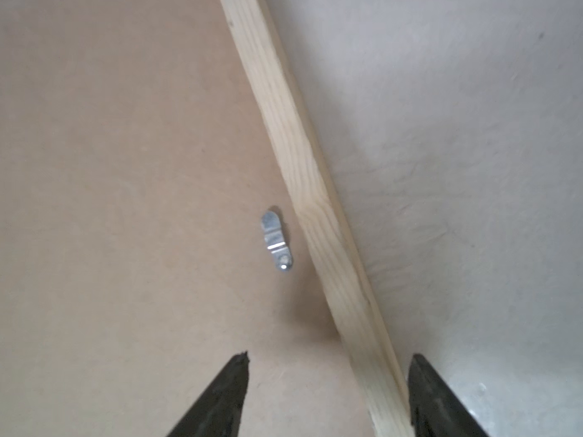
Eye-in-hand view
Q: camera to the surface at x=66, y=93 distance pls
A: Roughly 17.1 centimetres.
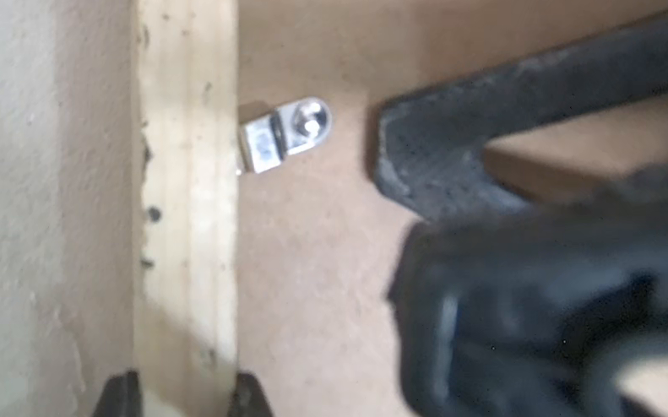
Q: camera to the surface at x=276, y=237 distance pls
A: Roughly 11.0 centimetres.
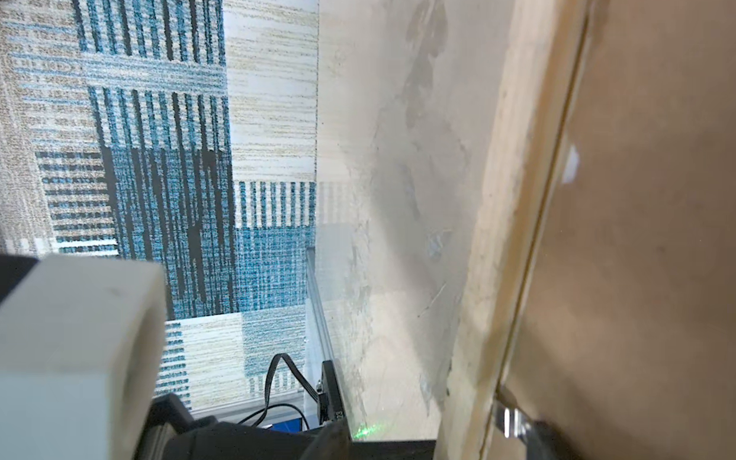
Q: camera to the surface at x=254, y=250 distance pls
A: Roughly 65.5 centimetres.
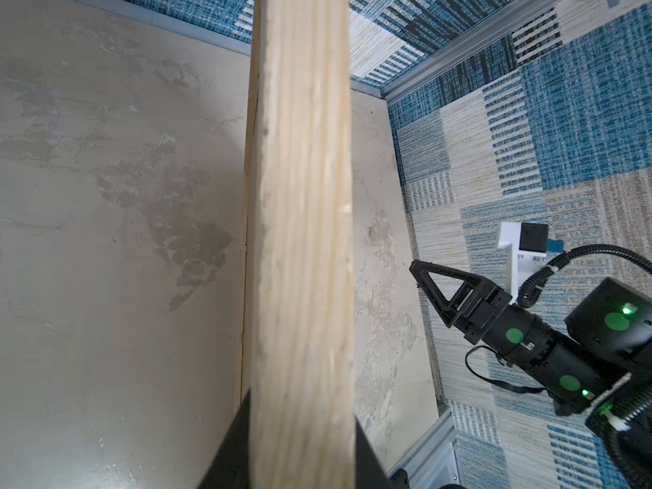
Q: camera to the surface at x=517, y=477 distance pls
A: Roughly 64.2 centimetres.
